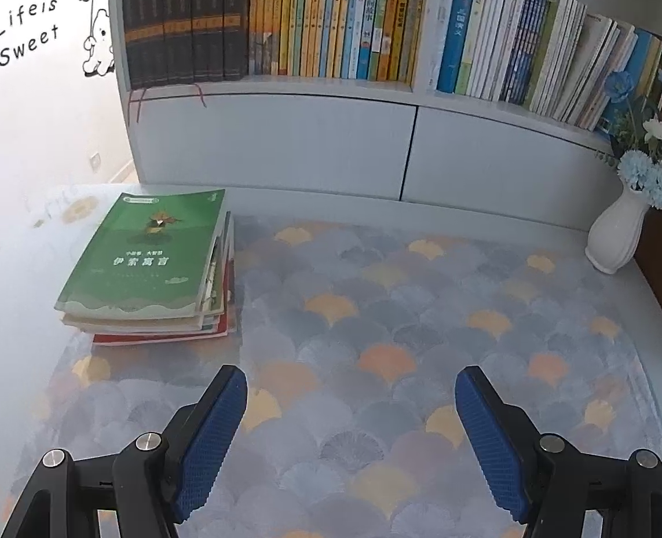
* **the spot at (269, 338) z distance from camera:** 36.9 cm.
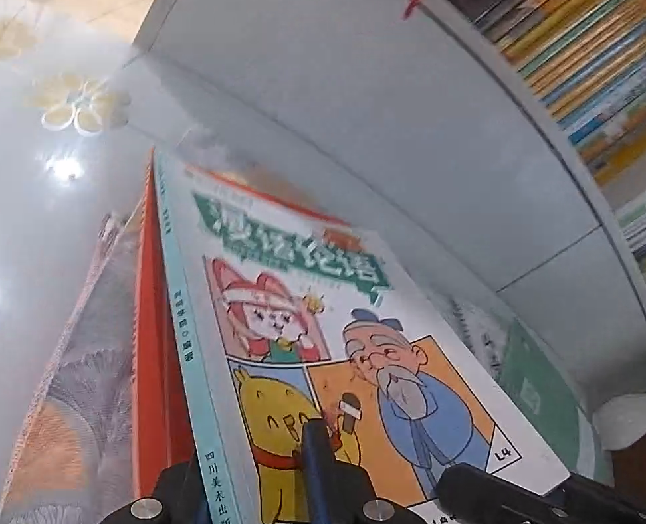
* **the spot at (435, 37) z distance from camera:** 30.1 cm.
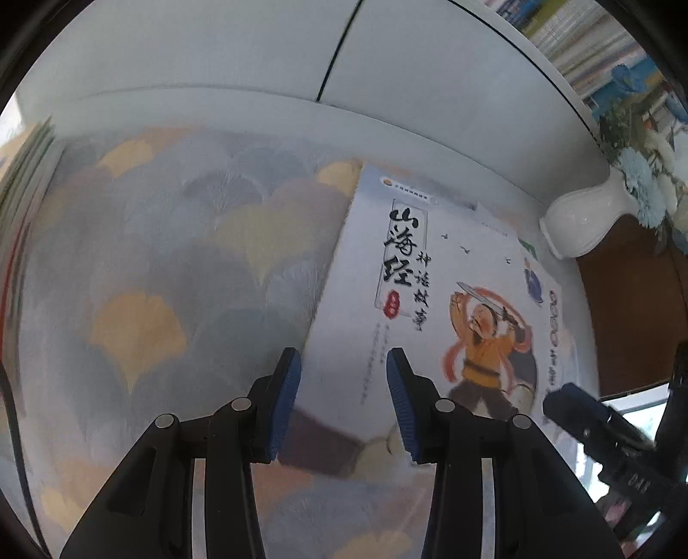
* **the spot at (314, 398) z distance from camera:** 13.0 cm.
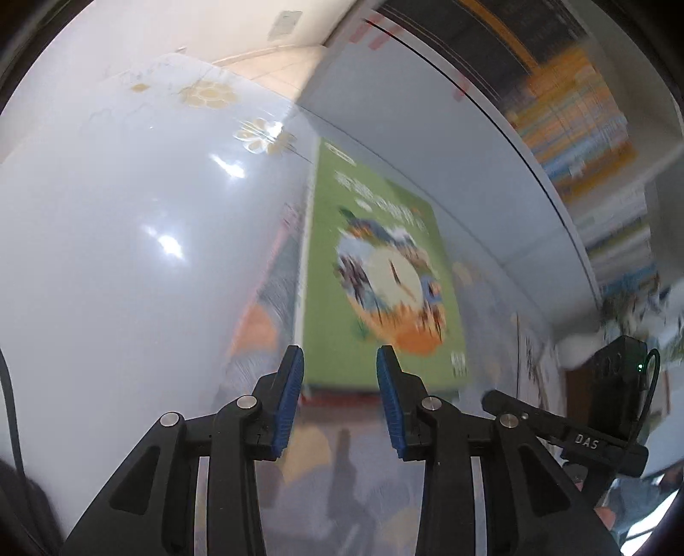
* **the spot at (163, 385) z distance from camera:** 12.0 cm.
